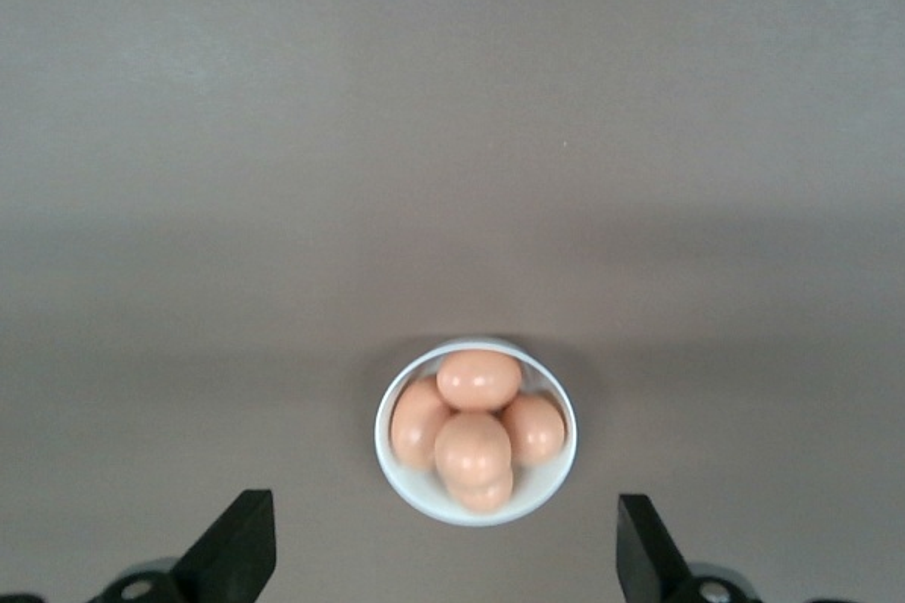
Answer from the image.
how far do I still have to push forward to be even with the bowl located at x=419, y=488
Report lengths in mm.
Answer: 193 millimetres
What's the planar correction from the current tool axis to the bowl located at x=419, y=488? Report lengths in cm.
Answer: Left by 3.1 centimetres, down by 8.6 centimetres
